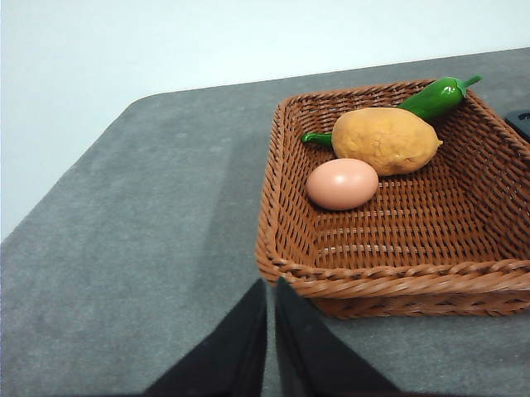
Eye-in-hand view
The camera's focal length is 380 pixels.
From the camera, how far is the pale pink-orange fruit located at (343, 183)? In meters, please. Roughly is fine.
Around 0.30 meters

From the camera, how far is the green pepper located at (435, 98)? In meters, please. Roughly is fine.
Around 0.36 meters

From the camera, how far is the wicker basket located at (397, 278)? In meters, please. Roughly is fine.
Around 0.19 meters

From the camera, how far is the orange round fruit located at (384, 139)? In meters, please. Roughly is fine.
Around 0.32 meters

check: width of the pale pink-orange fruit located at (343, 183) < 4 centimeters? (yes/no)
No

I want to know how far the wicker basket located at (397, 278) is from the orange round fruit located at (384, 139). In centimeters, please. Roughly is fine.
Around 16 centimeters

